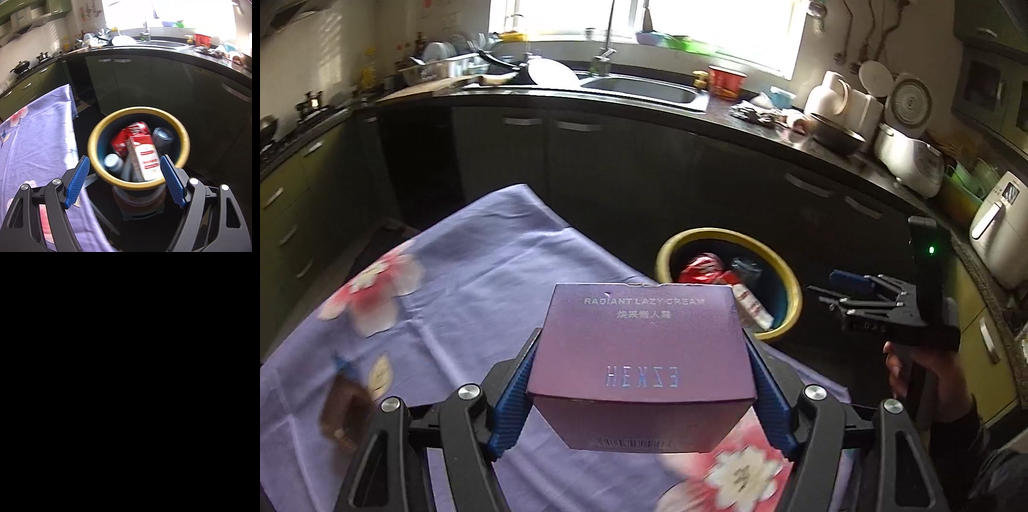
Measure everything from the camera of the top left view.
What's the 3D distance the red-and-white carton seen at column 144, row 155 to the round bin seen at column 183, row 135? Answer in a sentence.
The red-and-white carton seen at column 144, row 155 and the round bin seen at column 183, row 135 sit about 10.3 centimeters from each other.
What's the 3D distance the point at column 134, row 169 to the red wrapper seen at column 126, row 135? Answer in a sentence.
The point at column 134, row 169 and the red wrapper seen at column 126, row 135 sit about 9.4 centimeters from each other.
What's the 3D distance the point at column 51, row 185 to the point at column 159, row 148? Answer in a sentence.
The point at column 51, row 185 and the point at column 159, row 148 sit about 26.4 centimeters from each other.
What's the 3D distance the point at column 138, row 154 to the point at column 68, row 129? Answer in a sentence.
The point at column 138, row 154 and the point at column 68, row 129 sit about 17.1 centimeters from each other.
